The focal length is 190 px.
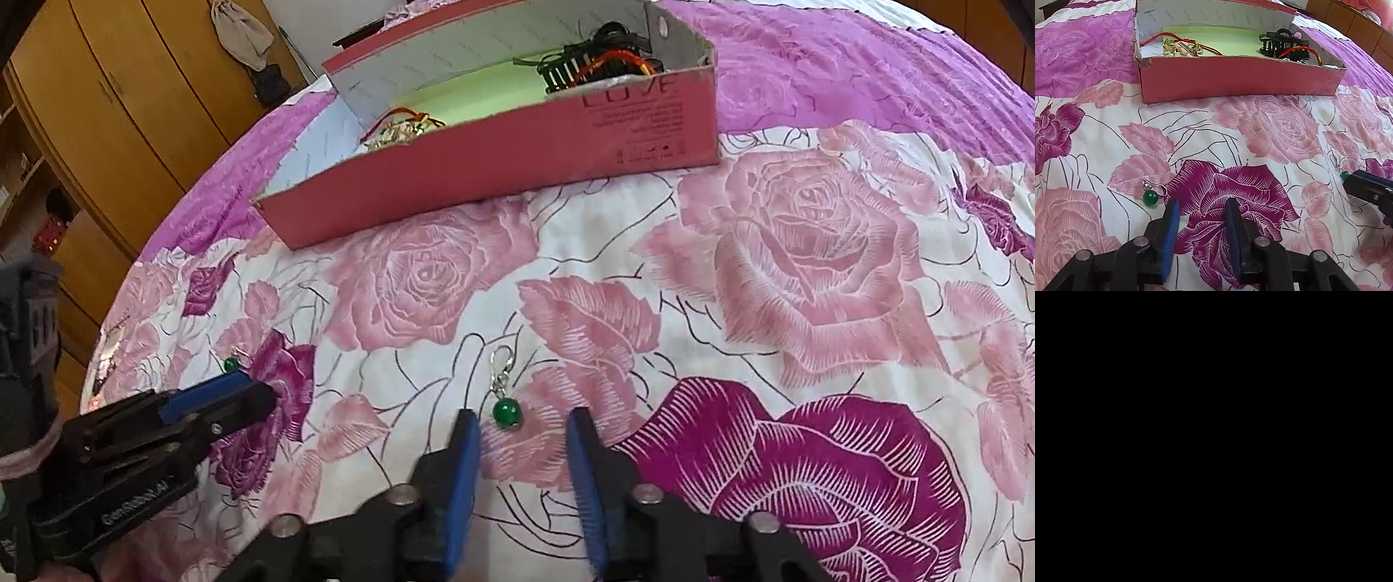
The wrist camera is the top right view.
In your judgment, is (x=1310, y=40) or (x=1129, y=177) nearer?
(x=1129, y=177)

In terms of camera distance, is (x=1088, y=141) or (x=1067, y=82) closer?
(x=1088, y=141)

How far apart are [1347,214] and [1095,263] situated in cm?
17.8

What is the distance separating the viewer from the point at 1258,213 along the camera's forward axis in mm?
119

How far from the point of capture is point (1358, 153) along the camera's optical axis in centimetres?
17.6

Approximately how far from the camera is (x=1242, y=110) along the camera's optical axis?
0.579ft

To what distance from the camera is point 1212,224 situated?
110 mm

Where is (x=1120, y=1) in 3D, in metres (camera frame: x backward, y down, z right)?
(-0.511, -0.552, -0.334)

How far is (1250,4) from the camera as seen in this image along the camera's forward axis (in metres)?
0.247

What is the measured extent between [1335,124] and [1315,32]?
581 millimetres

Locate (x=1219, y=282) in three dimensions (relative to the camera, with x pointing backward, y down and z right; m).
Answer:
(-0.086, 0.074, 0.004)

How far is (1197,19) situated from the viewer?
0.838ft

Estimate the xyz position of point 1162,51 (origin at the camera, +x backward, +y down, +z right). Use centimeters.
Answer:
(-23.3, -12.8, -6.7)

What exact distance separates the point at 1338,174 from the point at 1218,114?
0.414 feet

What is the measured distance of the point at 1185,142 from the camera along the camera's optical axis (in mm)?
143

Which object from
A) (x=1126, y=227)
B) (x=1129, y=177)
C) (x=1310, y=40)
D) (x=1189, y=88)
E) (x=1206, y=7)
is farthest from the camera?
(x=1310, y=40)

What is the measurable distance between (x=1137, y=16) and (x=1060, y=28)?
0.305m

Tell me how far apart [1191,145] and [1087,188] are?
7.9cm

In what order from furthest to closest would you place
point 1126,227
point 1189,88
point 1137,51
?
point 1189,88 > point 1137,51 > point 1126,227

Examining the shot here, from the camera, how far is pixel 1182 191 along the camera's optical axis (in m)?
0.118

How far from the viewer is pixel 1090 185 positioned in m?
0.101

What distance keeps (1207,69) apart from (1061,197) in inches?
5.76

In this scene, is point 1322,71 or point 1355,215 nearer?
point 1355,215
